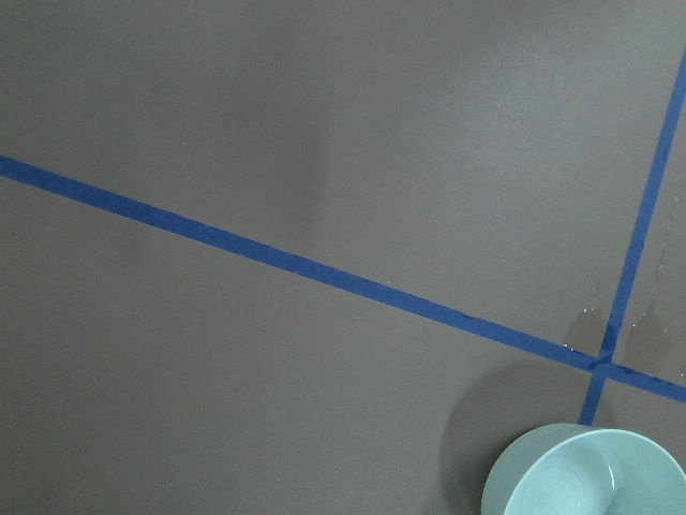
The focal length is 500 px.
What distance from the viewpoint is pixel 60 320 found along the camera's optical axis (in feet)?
0.859

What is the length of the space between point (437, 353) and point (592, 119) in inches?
6.84

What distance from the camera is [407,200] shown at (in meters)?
0.291

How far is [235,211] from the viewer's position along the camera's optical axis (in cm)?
27.5

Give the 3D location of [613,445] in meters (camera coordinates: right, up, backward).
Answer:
(0.157, -0.108, -0.288)

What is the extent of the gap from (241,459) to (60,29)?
25.0 centimetres

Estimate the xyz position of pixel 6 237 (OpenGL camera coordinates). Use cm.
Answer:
(-17.4, 1.1, -25.7)

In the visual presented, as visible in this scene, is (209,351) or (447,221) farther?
(447,221)

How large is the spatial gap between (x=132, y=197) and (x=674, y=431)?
36.3 centimetres

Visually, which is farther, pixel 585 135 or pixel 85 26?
pixel 585 135

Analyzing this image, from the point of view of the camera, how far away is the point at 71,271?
262 millimetres

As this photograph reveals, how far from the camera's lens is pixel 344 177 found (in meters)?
0.285

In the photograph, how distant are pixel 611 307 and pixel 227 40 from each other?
27.9cm

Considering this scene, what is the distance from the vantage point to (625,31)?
31.1 cm

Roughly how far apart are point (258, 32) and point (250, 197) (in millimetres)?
91

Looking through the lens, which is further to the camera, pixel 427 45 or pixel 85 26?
pixel 427 45

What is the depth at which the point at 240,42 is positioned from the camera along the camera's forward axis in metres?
0.274

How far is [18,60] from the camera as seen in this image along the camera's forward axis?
256mm

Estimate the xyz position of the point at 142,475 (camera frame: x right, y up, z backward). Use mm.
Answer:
(-109, -117, -270)

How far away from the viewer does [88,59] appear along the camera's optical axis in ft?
0.858

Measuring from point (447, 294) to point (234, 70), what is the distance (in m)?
0.176
